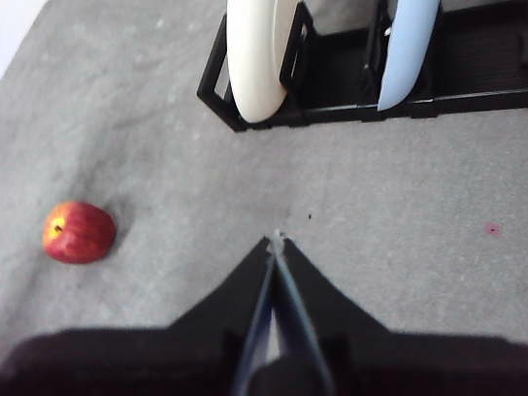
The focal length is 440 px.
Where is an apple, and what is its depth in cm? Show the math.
Location: (79, 232)
Edges: (76, 264), (82, 201)
Apparent span = √((82 - 76)² + (264 - 201)²) = 63 px
Physical span ≈ 7.1 cm
Depth = focal length · physical span / apparent span = 440 · 7.1 / 63 = 49.6 cm
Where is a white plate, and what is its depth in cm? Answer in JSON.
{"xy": [264, 21], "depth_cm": 36.1}
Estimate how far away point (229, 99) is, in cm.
50.0
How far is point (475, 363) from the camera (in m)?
0.05
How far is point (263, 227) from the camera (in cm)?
44.4
